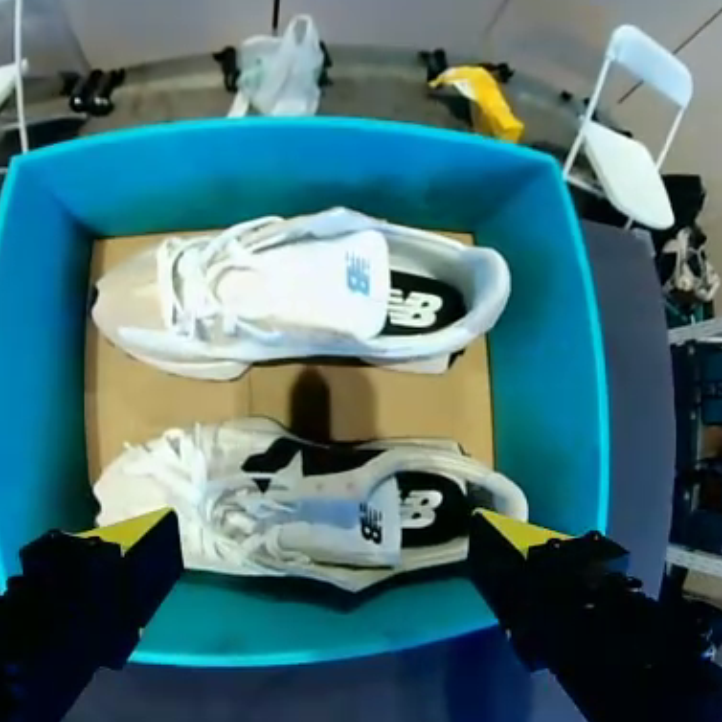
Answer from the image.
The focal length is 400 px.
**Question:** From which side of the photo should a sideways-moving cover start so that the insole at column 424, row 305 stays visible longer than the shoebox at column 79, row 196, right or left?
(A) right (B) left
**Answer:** B

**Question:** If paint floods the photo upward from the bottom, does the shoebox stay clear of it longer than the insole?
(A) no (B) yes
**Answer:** B

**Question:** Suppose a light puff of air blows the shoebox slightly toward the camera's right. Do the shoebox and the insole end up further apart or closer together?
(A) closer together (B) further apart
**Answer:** A

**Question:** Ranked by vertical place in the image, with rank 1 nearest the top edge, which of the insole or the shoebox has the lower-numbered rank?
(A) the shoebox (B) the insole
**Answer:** A

